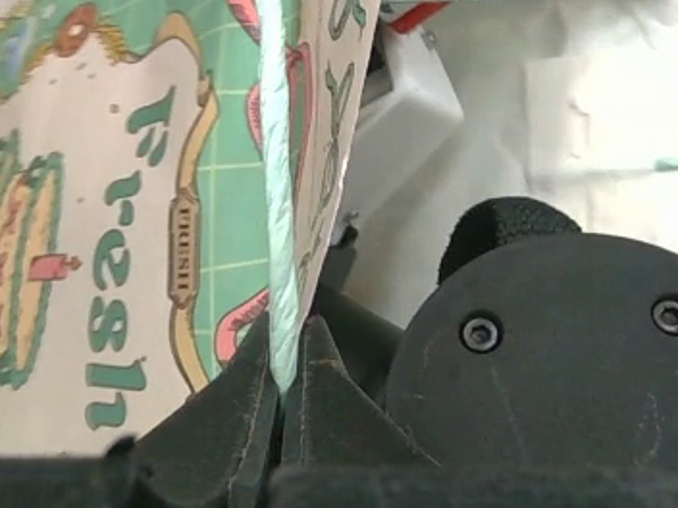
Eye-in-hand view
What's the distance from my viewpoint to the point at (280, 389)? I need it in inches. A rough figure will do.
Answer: The camera is 4 inches from the point at (280, 389).
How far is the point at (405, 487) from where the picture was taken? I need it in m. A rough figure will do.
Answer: I'd say 0.03 metres.
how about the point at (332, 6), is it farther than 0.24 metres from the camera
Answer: No.
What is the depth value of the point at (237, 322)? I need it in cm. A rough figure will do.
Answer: I'd say 16 centimetres.
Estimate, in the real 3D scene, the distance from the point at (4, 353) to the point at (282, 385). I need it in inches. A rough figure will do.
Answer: My estimate is 6 inches.
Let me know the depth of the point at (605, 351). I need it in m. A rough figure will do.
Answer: Somewhere near 0.11 metres.
